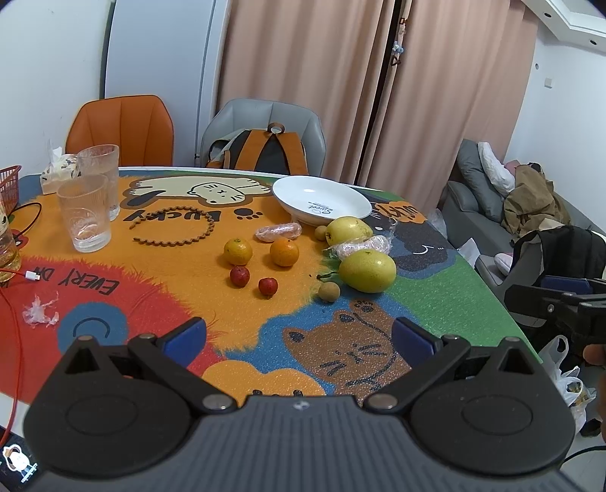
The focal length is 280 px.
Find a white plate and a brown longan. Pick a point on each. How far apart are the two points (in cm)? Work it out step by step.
White plate: at (322, 201), depth ≈ 61.0 cm
Brown longan: at (328, 292), depth ≈ 35.7 cm
Difference across the image ≈ 16.4 cm
Depth difference = 61.0 − 35.7 = 25.3 cm
Straight-line distance = √(difference across the image² + depth difference²) = √(16.4² + 25.3²) = 30.2 cm
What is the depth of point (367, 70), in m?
1.468
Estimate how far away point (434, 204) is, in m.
2.193
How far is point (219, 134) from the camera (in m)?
0.962
